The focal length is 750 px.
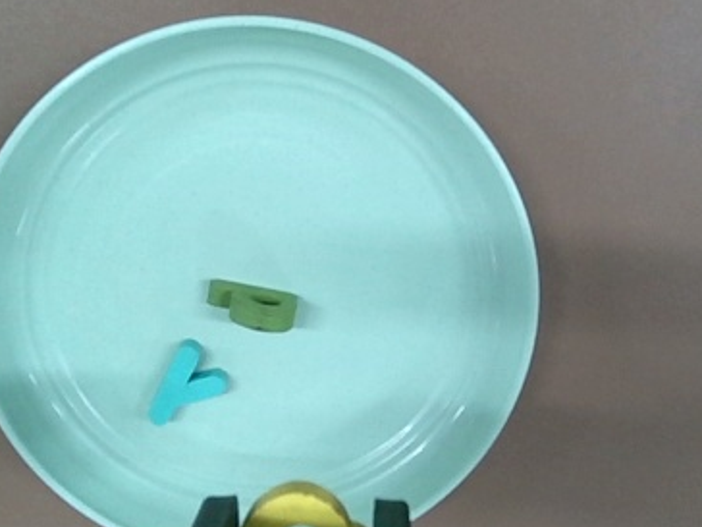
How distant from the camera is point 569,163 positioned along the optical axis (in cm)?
27.8

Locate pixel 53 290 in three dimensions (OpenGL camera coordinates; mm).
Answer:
(-108, -10, -271)

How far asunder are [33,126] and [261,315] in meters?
0.096

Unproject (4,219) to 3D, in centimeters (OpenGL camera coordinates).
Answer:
(-11.7, 1.5, -25.2)

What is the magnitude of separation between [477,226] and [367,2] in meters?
0.088

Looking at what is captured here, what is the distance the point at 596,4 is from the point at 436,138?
0.076m

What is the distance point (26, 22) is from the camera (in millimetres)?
258

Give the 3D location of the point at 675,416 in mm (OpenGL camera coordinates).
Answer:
(134, -63, -305)

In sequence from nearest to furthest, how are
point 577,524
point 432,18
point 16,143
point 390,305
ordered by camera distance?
point 16,143 → point 432,18 → point 390,305 → point 577,524

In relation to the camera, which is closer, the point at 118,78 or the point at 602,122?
the point at 118,78

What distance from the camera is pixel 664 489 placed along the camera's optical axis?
1.024 feet

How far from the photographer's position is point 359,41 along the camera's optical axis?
238 mm

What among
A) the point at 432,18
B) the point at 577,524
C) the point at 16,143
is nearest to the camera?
the point at 16,143

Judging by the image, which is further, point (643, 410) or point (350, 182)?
point (643, 410)

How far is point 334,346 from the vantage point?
0.945ft

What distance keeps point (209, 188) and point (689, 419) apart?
0.705 ft

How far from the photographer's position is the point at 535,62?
269mm

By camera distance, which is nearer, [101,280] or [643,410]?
[101,280]

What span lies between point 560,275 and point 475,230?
0.142 feet

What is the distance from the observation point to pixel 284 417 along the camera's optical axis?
29.4 centimetres

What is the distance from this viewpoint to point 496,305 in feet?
0.904

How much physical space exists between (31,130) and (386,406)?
0.532 ft

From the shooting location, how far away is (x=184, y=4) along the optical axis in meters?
0.259
